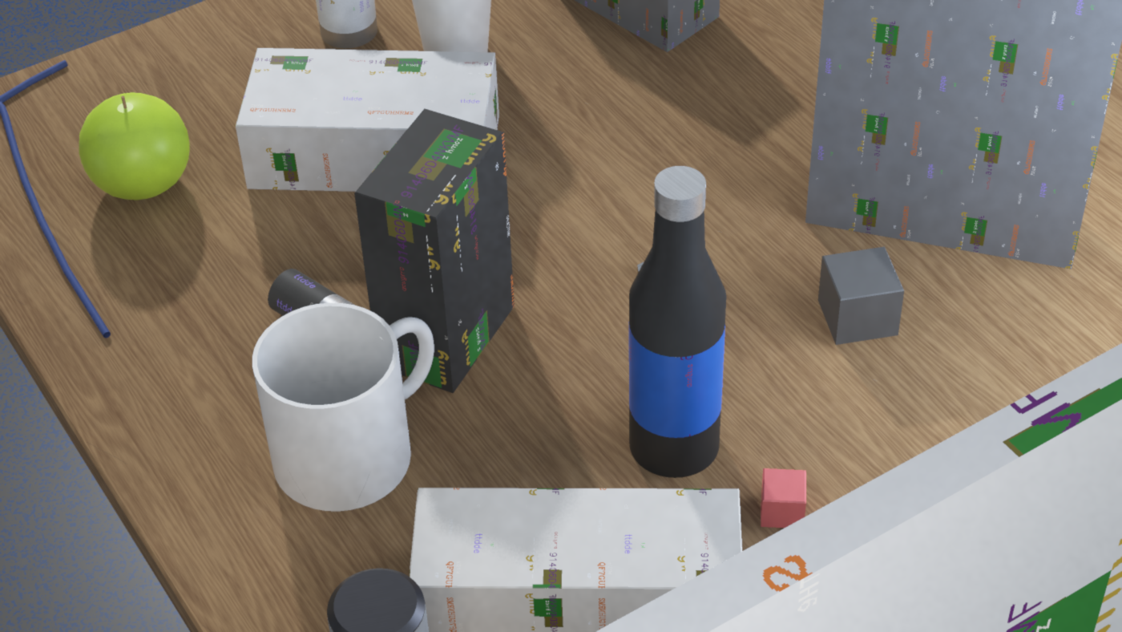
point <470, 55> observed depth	1.5 metres
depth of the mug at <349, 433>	1.2 metres
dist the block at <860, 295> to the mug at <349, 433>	0.4 metres
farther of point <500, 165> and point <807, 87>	point <807, 87>
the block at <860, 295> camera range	1.3 metres
